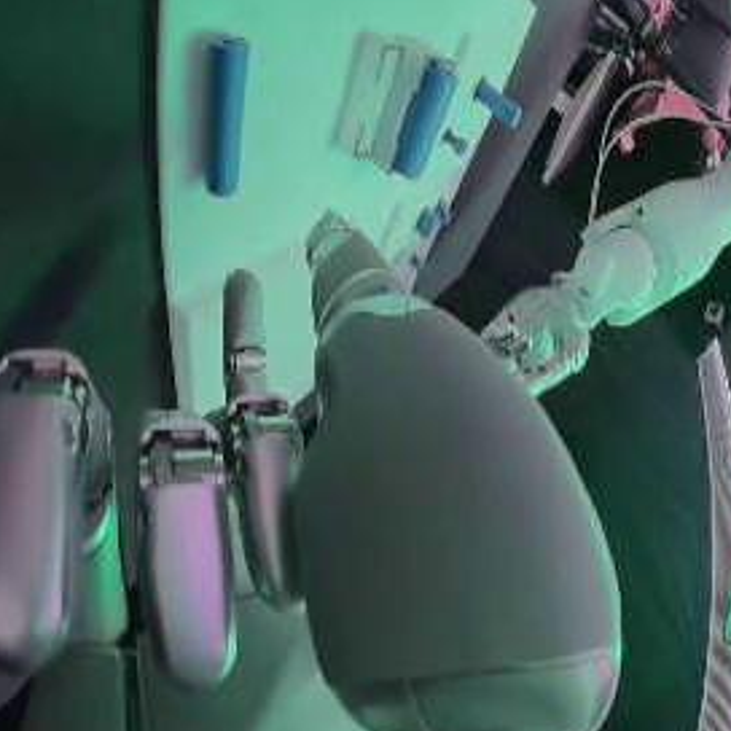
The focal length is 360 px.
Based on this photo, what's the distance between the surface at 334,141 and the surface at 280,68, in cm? The distance is about 6.1 centimetres.
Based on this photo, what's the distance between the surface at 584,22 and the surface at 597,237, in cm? The distance is about 37.9 centimetres.
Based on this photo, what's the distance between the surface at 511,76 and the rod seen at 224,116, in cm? The distance is about 38.4 centimetres.
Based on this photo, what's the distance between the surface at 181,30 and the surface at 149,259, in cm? The distance is about 7.9 centimetres.
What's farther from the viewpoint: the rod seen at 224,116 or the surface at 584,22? The surface at 584,22 is the farther one.
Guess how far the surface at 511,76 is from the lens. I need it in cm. Around 35.4 centimetres.
